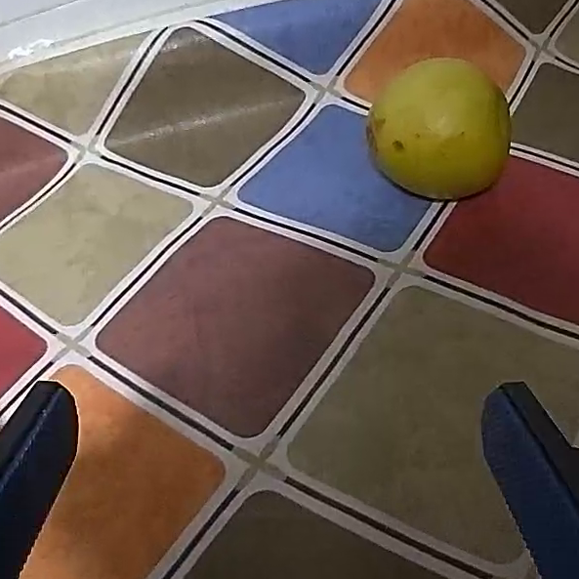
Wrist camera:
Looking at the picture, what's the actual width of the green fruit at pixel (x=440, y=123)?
0.047 m

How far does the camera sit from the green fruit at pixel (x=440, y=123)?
0.181 m

